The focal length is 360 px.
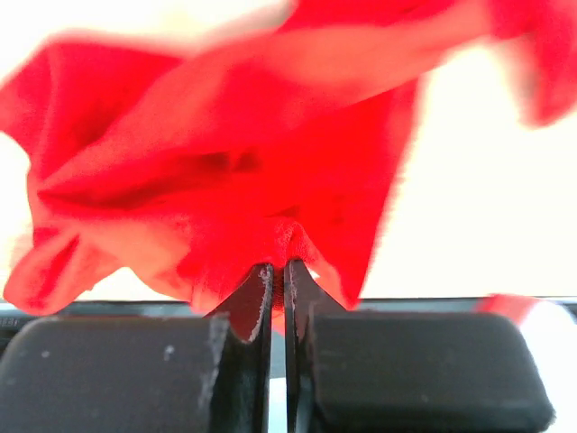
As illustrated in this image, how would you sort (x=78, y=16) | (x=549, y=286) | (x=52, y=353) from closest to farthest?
(x=52, y=353)
(x=78, y=16)
(x=549, y=286)

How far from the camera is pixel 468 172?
0.298 meters

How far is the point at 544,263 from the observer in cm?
40.2

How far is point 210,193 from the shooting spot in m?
0.214

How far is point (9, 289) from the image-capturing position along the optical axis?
0.207 metres

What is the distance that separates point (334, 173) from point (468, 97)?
11.7 centimetres

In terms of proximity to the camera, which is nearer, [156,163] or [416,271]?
[156,163]

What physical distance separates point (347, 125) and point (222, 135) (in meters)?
0.085

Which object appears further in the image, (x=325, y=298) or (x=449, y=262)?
(x=449, y=262)

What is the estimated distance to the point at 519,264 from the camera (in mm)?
390

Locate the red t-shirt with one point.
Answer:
(225, 180)

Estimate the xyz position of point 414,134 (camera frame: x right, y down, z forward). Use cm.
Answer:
(9.3, -6.2, 26.3)

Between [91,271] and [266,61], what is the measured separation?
168 mm

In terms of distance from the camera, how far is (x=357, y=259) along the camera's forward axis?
0.306 meters

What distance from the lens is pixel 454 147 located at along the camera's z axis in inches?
11.03

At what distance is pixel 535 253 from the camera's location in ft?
1.274

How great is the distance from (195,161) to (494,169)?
253mm

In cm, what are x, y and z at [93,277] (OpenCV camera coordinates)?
(-12.8, 3.8, 22.9)
